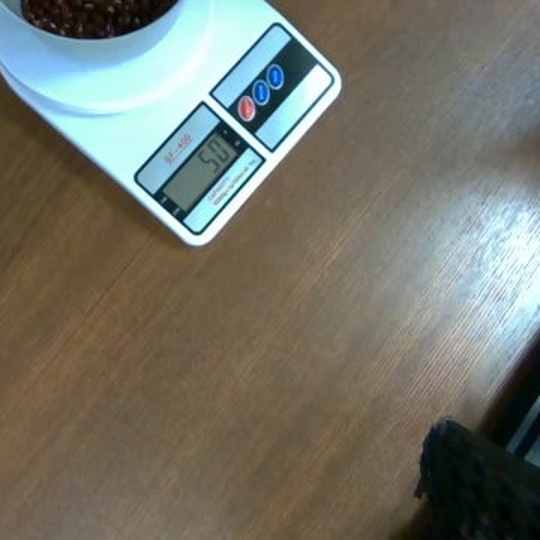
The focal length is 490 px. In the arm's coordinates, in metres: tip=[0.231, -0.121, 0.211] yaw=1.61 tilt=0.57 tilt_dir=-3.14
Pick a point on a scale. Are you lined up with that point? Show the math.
Scale: at (185, 99)
Spot straight below the gripper: (194, 361)
Gap right in the picture: about -0.008 m
Gap up in the picture: about 0.164 m
Picture right, in the arm's axes = (cos(yaw), sin(yaw)) = (cos(1.61), sin(1.61)) = (-0.039, 0.999)
Picture up, in the arm's axes = (-sin(yaw), cos(yaw)) = (-0.999, -0.039)
Move = gap right * picture right + gap up * picture up = -0.008 * (-0.039, 0.999) + 0.164 * (-0.999, -0.039) = (-0.164, -0.014) m
Target = tip + move = (0.231, -0.121) + (-0.164, -0.014) = (0.067, -0.135) m
Length of the move = sqrt((-0.164)^2 + (-0.014)^2) = 0.165 m
Lined up (within 0.02 m)? 0.165 >= 0.02, so no
